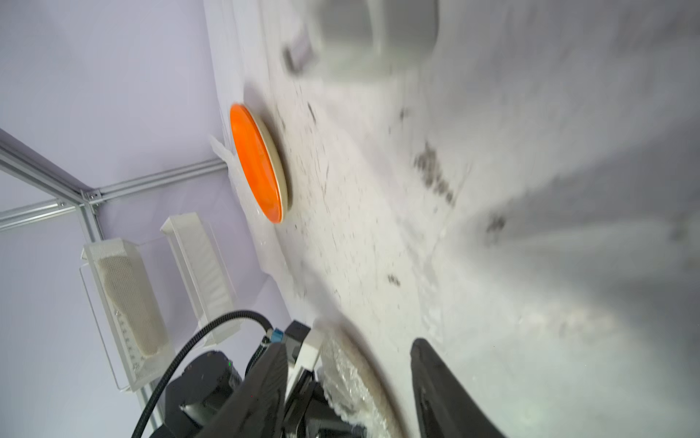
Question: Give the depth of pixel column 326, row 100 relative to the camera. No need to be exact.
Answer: Approximately 7 inches

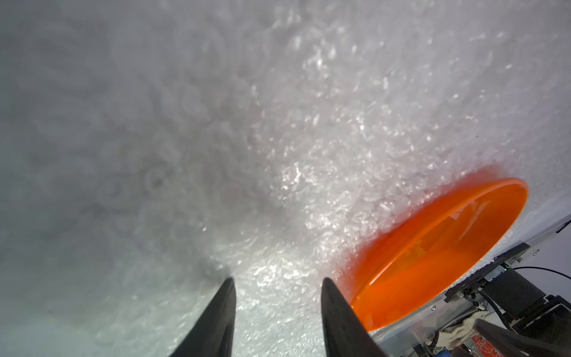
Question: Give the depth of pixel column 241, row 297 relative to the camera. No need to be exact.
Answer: Approximately 4 inches

